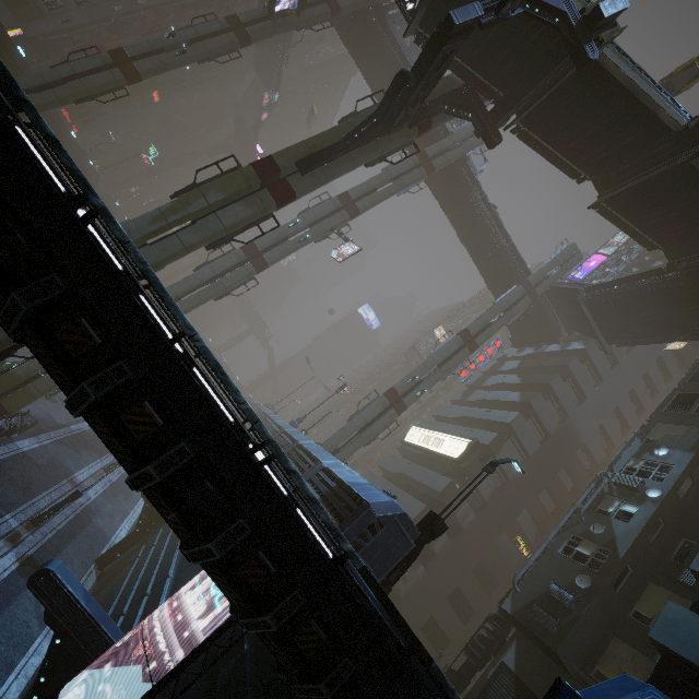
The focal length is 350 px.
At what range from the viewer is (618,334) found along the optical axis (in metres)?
28.0

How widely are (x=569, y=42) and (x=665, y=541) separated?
74.3 feet

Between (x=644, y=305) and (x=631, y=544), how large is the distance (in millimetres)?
17373

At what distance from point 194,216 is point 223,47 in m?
20.9

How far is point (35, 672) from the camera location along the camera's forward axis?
44.7ft

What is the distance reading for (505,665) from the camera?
1614 centimetres

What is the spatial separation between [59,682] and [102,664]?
3.49 feet

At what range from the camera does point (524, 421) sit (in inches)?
1243

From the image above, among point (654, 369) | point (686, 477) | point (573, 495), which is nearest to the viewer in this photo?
point (686, 477)

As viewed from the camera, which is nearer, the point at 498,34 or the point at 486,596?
the point at 498,34

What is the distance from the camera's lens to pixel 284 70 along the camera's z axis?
2923 inches

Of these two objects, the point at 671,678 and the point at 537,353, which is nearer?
the point at 671,678

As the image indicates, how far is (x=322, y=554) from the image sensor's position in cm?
507

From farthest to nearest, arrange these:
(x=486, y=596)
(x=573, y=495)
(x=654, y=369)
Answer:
(x=654, y=369)
(x=573, y=495)
(x=486, y=596)

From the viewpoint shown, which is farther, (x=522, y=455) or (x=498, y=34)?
(x=522, y=455)

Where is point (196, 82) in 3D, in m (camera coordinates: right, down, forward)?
(-25.58, -44.51, 58.25)

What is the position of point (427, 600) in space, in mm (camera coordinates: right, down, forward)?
(6071, 19487, 27172)

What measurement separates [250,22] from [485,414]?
1532 inches

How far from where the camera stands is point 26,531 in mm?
17656

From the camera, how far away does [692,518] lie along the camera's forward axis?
1686cm

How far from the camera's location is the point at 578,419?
110 ft

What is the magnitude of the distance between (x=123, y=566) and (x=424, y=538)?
18.0 m

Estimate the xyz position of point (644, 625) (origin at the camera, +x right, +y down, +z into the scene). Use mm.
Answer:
(12257, 11441, 14500)
